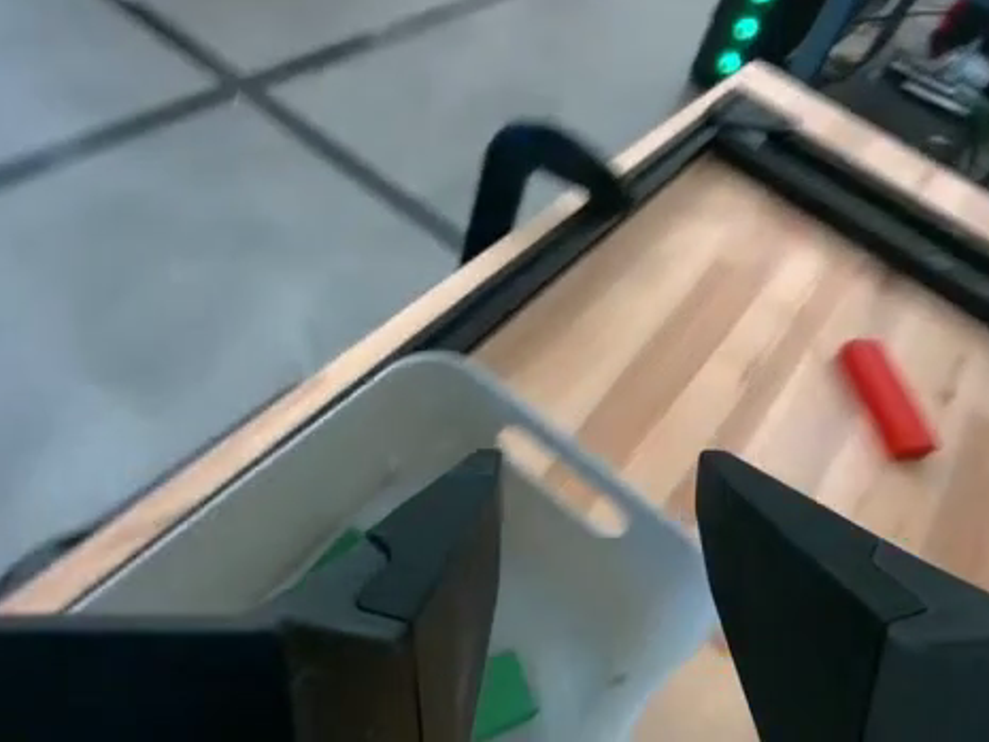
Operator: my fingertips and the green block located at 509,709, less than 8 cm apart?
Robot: no
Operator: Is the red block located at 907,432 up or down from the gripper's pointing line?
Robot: down
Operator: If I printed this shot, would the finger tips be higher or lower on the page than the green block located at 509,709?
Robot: higher
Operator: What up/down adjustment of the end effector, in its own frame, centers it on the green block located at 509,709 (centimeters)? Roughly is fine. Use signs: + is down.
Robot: 14
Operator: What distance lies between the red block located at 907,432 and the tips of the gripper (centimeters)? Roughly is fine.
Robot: 33
